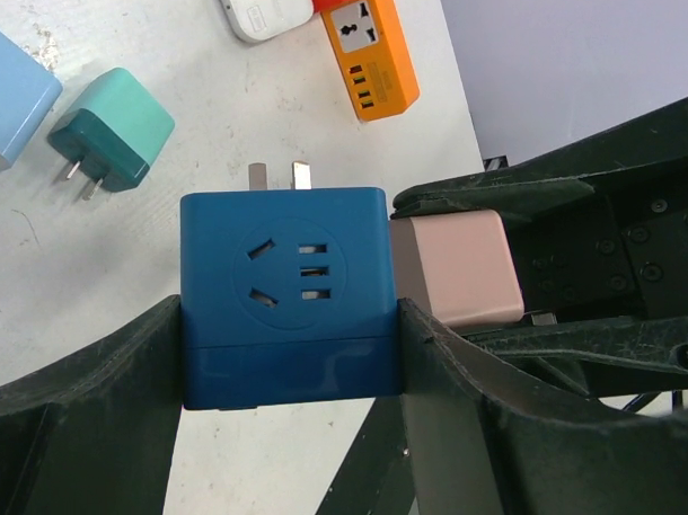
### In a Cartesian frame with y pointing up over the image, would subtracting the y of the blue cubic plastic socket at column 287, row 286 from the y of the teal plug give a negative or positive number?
positive

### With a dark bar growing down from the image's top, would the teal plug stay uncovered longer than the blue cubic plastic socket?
no

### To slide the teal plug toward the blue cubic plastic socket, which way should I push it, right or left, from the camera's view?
right

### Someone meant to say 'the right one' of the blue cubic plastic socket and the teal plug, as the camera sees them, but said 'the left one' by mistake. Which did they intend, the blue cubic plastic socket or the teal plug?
the blue cubic plastic socket

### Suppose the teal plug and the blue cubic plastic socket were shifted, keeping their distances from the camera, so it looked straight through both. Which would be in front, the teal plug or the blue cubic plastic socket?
the blue cubic plastic socket

